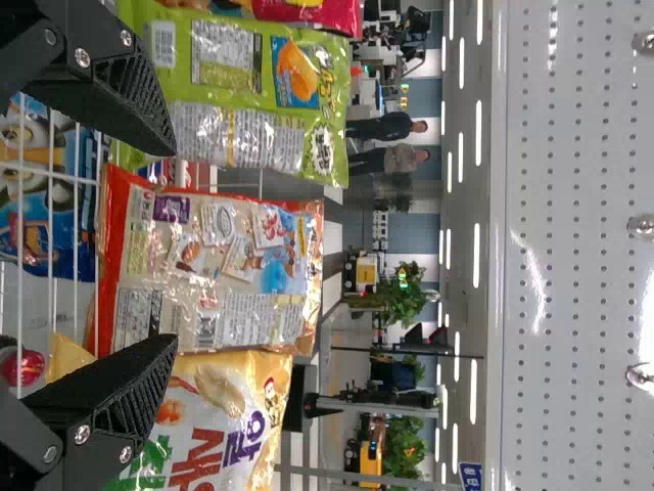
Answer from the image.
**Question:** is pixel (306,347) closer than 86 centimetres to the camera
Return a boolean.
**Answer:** true

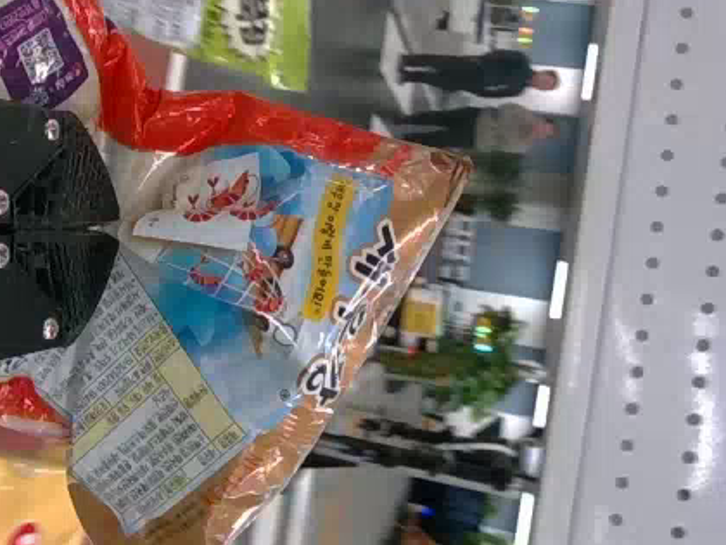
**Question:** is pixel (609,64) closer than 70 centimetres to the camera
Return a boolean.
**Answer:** true

